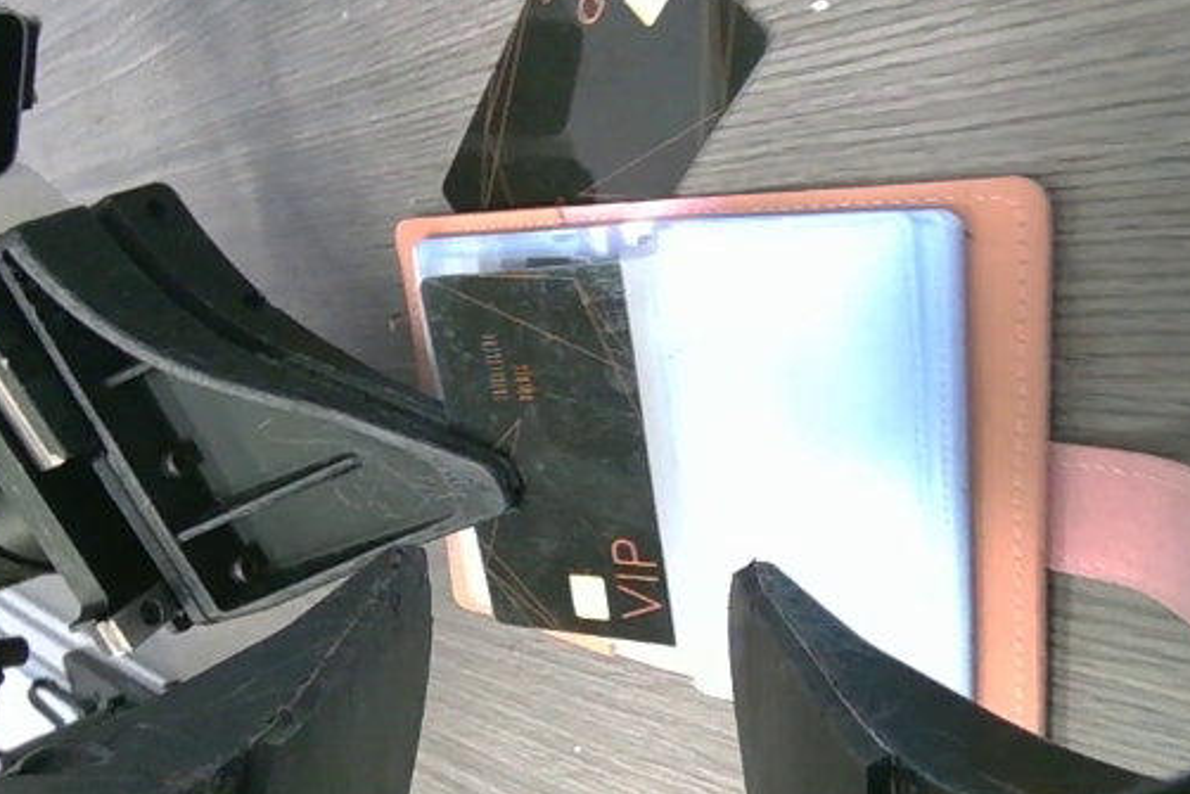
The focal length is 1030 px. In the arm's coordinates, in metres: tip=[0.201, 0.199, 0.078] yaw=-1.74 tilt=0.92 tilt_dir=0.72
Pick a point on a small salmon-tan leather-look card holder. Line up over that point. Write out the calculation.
Small salmon-tan leather-look card holder: at (1112, 517)
Spot straight below the gripper: (810, 477)
Error right in the image ≈ 0.050 m
Error up in the image ≈ 0.004 m
Image right, in the arm's axes = (cos(yaw), sin(yaw)) = (cos(-1.74), sin(-1.74)) = (-0.168, -0.986)
Image up, in the arm's axes = (-sin(yaw), cos(yaw)) = (0.986, -0.168)
Move = error right × image right + error up × image up = 0.050 × (-0.168, -0.986) + 0.004 × (0.986, -0.168) = (-0.004, -0.050) m
Goal = tip + move = (0.201, 0.199) + (-0.004, -0.050) = (0.197, 0.149) m
Length of the move = √((-0.004)² + (-0.050)²) = 0.050 m
Lined up before moving (within 0.02 m)? 0.050 ≥ 0.02, so no
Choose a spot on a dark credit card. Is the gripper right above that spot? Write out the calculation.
Dark credit card: at (638, 43)
Spot straight below the gripper: (810, 477)
Error right in the image ≈ -0.047 m
Error up in the image ≈ 0.075 m
Image right, in the arm's axes = (cos(yaw), sin(yaw)) = (cos(-1.74), sin(-1.74)) = (-0.168, -0.986)
Image up, in the arm's axes = (-sin(yaw), cos(yaw)) = (0.986, -0.168)
Move = error right × image right + error up × image up = -0.047 × (-0.168, -0.986) + 0.075 × (0.986, -0.168) = (0.082, 0.034) m
Goal = tip + move = (0.201, 0.199) + (0.082, 0.034) = (0.283, 0.233) m
Length of the move = √(0.082² + 0.034²) = 0.089 m
Lined up (within 0.02 m)? 0.089 ≥ 0.02, so no
